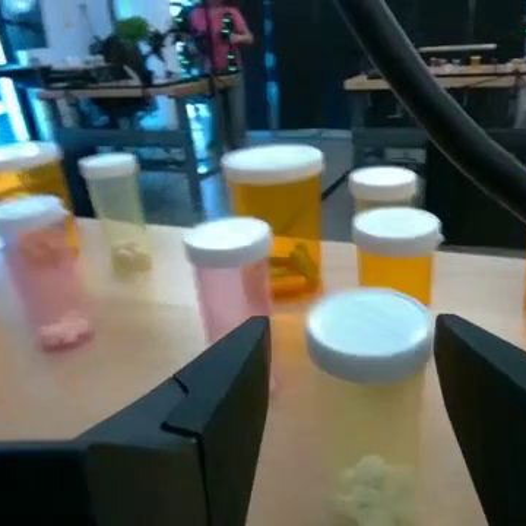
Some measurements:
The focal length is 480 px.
How close are the fingertips to the pale yellow-green bottle near <364, 351>, distance-wise (inches)?
Answer:
0.4
